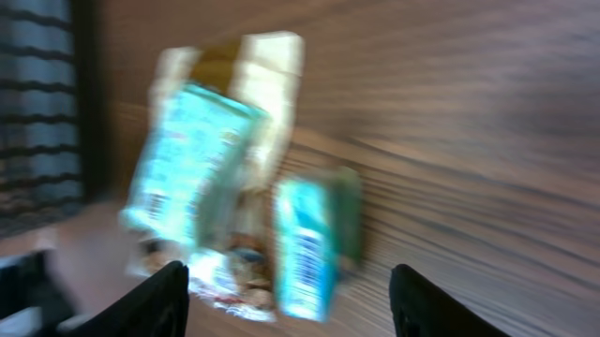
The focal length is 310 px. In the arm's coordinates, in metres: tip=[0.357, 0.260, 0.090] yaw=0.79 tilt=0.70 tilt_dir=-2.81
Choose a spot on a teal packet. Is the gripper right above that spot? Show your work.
Teal packet: at (317, 199)
Where the gripper would land: (402, 210)
Gap right in the picture ≈ -0.025 m
Gap up in the picture ≈ 0.011 m
Picture right, in the arm's axes = (cos(yaw), sin(yaw)) = (cos(0.79), sin(0.79)) = (0.704, 0.710)
Picture up, in the arm's axes = (-sin(yaw), cos(yaw)) = (-0.710, 0.704)
Move = gap right × picture right + gap up × picture up = -0.025 × (0.704, 0.710) + 0.011 × (-0.710, 0.704) = (-0.025, -0.010) m
New position = tip + move = (0.357, 0.260) + (-0.025, -0.010) = (0.332, 0.250) m
Length of the move = √((-0.025)² + (-0.010)²) = 0.027 m
Lined up (within 0.02 m)? 0.027 ≥ 0.02, so no
